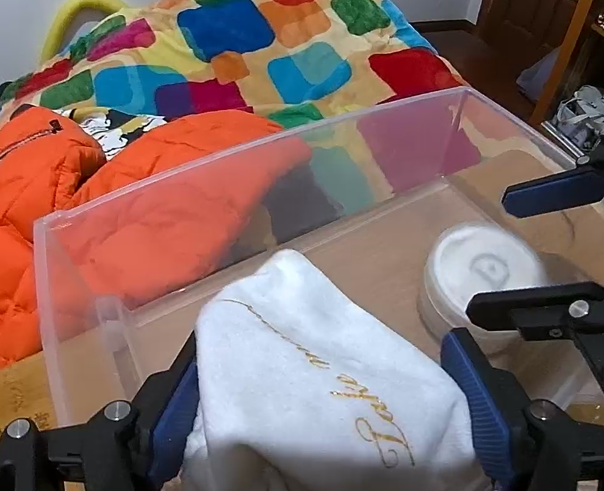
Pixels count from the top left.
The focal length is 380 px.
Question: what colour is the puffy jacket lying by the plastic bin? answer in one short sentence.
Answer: the puffy jacket is orange.

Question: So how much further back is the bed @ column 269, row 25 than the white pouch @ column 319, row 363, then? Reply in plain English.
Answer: Depth difference is 0.502 meters.

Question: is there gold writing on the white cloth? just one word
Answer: yes

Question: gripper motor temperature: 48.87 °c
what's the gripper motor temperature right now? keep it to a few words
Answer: 48.87 °c

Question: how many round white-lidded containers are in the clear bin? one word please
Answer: one

